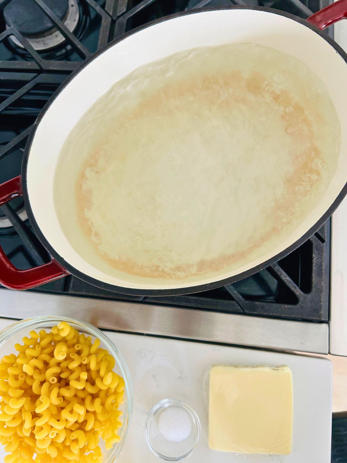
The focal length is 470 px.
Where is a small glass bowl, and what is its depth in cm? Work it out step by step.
Location: (165, 444)
Edges: (163, 399), (177, 461)
Span in the image = √((177 − 163)² + (461 − 399)²) = 64 px
True span ≈ 6.8 cm
Distance = focal length × true span ÷ span in the image = 470 × 6.8 ÷ 64 = 49.9 cm
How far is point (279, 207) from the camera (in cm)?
56.9
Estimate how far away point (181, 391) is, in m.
0.514
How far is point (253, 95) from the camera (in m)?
0.597
